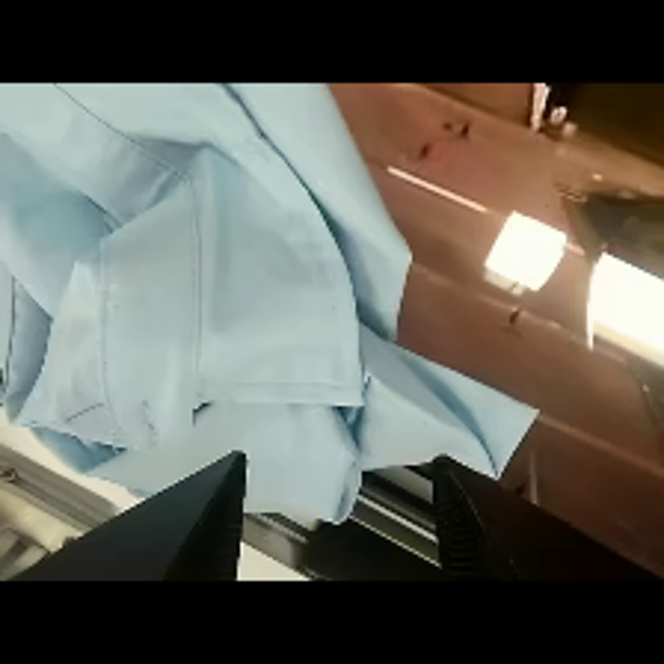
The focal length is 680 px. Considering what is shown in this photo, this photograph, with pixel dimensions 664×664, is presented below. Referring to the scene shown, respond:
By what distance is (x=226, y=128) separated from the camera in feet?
0.858

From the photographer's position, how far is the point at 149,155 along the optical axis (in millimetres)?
282

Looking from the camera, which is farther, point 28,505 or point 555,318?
point 28,505

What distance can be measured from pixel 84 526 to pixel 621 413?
11.00 inches

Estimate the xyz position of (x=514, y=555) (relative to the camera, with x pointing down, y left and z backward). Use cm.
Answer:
(3.1, -3.7, -11.3)

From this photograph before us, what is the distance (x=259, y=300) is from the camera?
28.1 cm

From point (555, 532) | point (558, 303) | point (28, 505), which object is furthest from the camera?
point (28, 505)

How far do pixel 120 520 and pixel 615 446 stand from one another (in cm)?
23.2

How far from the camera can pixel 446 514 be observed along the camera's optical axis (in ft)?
0.513

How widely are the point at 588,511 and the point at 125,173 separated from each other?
0.830 feet

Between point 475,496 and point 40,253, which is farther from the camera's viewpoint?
point 40,253

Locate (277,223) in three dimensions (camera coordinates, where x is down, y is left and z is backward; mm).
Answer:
(-58, 5, -272)

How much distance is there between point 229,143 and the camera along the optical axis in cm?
26.4

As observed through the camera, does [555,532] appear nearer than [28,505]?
Yes

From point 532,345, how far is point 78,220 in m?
0.206

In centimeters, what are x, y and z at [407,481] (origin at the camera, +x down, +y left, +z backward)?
(5.5, -5.7, -32.9)

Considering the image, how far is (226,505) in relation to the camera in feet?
0.482

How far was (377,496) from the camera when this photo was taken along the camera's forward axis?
34.0 centimetres

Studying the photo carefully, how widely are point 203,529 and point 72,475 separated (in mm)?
277

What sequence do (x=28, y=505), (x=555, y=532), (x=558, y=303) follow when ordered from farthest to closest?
1. (x=28, y=505)
2. (x=558, y=303)
3. (x=555, y=532)

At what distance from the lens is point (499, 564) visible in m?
0.120

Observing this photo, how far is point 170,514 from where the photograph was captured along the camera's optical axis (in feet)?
0.412

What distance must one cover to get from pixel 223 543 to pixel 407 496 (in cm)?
20.1
